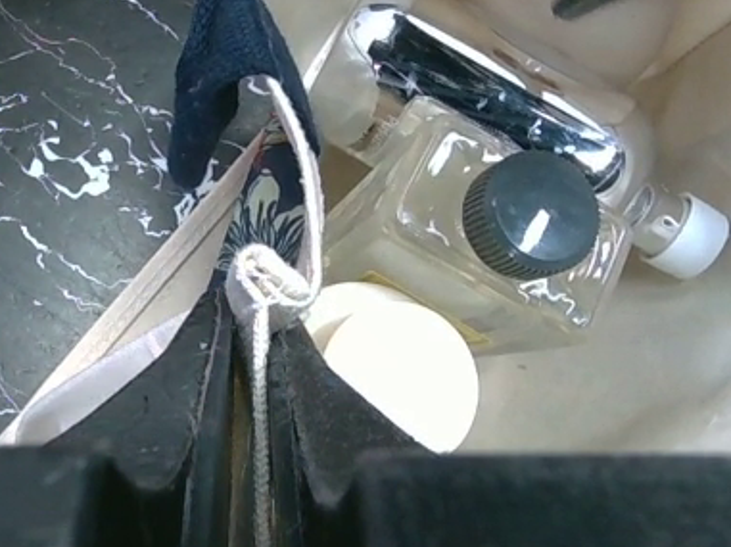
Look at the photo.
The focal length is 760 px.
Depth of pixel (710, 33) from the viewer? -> The camera is 32.4 cm from pixel (710, 33).
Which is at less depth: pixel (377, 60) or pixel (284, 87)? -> Pixel (284, 87), by the look of it.
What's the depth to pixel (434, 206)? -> The depth is 22.8 cm.
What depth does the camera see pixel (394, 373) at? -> It's 21.8 cm away.
